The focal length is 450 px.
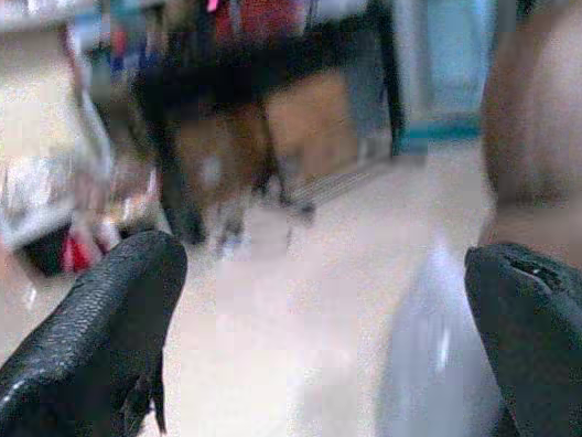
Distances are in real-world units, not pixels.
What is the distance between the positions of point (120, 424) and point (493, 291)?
0.07 m

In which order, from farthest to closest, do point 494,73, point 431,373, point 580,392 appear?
point 494,73 > point 431,373 > point 580,392

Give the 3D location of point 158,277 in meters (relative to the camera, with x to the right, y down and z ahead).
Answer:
(-0.022, 0.010, 0.075)

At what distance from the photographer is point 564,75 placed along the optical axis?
0.71 metres

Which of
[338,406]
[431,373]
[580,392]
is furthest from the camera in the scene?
[338,406]

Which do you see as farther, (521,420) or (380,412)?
(380,412)

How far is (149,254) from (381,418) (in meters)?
0.79

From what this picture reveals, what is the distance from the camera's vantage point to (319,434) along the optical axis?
900mm

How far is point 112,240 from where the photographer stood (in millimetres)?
1595

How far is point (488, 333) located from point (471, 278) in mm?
14

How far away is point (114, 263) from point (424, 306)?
0.66 m

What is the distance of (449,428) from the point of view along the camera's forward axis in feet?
2.06

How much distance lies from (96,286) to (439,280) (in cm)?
68.0

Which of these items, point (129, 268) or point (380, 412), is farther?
point (380, 412)

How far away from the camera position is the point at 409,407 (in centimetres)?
67.2

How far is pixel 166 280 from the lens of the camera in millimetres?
79

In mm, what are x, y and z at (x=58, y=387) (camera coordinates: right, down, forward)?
(-30, 22, 57)

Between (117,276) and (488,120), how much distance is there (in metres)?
0.77

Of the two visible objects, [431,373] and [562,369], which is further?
[431,373]

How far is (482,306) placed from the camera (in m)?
0.09

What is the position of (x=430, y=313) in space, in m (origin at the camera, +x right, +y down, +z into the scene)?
(0.207, 0.142, 0.662)

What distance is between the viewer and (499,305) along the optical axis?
8.4 centimetres

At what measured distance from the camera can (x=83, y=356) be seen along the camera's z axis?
60 mm
